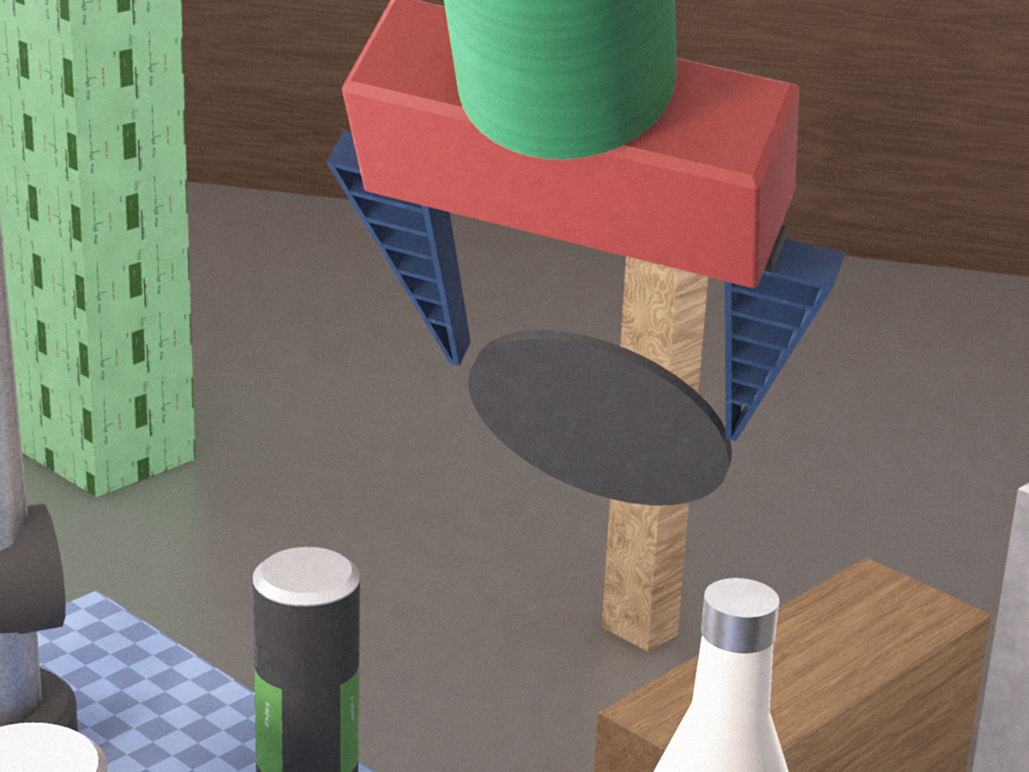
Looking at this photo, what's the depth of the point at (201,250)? 4.1 meters
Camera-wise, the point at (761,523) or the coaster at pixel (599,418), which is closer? the coaster at pixel (599,418)
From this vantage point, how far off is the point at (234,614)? 2.9 meters
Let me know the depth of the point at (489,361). 0.8 meters
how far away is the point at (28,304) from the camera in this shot 3.1 meters
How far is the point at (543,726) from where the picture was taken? 2.7 meters
